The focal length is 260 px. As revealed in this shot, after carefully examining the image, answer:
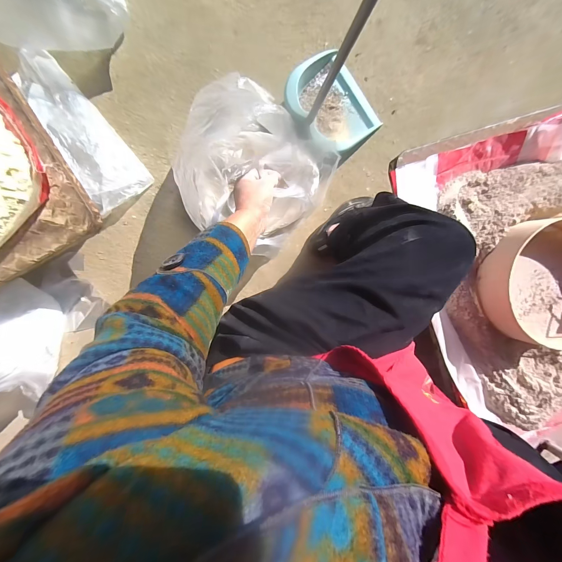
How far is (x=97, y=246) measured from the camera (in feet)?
2.540

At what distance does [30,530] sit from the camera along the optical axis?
0.224 feet

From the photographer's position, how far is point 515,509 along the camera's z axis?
12.5 cm

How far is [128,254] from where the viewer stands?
0.777 m

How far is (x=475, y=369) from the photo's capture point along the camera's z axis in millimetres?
650

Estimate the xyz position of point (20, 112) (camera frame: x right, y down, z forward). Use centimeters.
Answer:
(-51.7, -33.4, 52.5)

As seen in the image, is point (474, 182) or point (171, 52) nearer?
point (474, 182)

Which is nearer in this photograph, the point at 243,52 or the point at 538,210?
the point at 538,210

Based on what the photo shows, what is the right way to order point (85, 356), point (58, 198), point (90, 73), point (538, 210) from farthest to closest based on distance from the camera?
point (90, 73), point (538, 210), point (58, 198), point (85, 356)

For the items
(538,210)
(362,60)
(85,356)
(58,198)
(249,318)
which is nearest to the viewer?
(85,356)

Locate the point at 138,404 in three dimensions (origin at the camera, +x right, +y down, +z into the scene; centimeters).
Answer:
(-8.7, 7.5, 16.2)

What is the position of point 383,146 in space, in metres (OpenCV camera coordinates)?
(0.327, -0.427, 0.843)

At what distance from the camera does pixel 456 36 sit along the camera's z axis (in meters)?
0.834

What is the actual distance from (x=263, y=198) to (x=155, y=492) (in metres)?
0.372

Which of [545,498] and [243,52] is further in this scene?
[243,52]

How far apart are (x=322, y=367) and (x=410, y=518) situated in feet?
0.576

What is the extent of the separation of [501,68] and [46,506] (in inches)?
52.77

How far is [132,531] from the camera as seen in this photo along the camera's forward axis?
0.073 metres

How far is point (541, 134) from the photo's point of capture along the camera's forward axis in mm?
594

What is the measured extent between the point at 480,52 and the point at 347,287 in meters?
1.039

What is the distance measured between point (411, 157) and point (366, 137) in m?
0.266

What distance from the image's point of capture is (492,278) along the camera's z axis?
58.0 centimetres

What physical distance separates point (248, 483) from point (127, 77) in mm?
980
